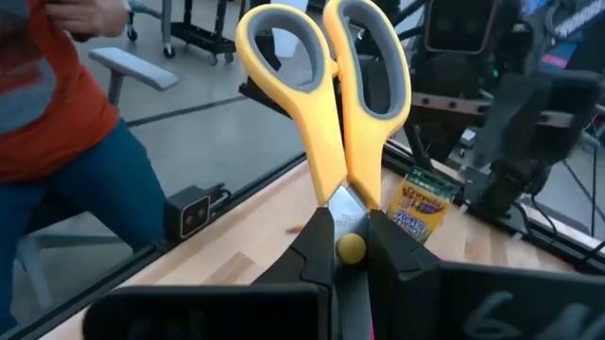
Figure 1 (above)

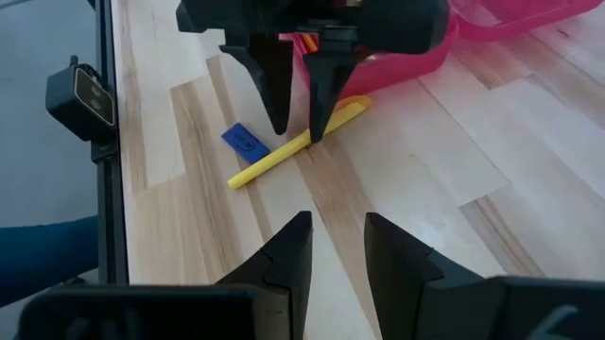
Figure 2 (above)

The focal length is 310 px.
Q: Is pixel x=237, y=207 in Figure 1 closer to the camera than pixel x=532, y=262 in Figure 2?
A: no
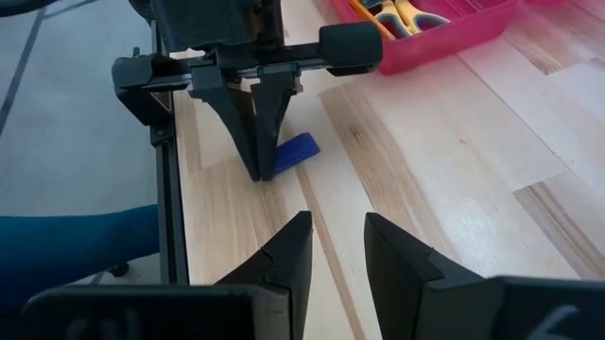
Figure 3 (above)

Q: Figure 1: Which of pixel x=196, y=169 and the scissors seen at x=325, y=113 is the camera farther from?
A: pixel x=196, y=169
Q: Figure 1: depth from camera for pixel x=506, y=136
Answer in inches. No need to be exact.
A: 9 inches
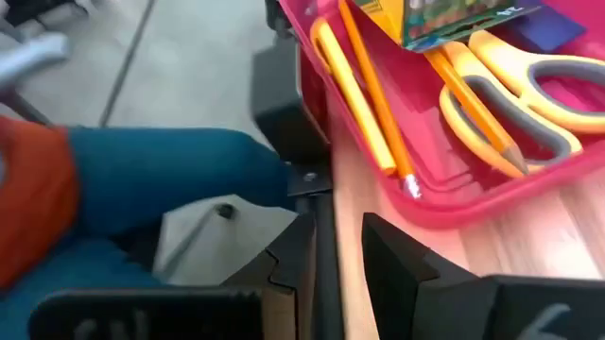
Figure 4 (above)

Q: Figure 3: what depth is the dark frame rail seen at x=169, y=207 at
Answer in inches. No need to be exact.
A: 10 inches
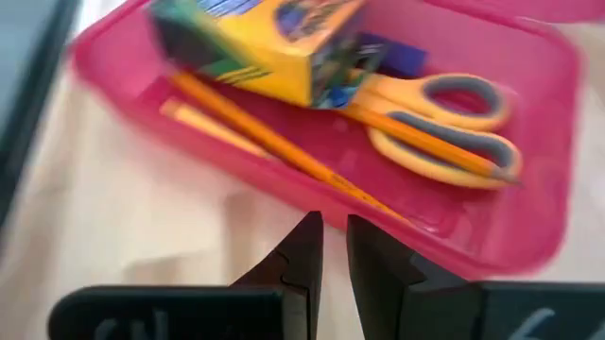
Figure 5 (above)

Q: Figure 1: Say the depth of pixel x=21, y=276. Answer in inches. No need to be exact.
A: 40 inches
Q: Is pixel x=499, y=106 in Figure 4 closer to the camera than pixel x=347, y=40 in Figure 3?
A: yes
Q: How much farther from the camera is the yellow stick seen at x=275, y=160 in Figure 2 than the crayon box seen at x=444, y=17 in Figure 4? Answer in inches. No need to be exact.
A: 3 inches
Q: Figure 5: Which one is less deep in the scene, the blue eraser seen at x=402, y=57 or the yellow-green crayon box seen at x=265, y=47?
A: the yellow-green crayon box
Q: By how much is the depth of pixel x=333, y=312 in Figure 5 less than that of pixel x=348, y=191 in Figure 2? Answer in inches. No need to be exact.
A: 4 inches
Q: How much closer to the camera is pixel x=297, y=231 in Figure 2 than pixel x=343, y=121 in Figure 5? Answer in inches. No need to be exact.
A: 3 inches
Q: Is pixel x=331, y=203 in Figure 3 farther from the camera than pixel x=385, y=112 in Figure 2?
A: no
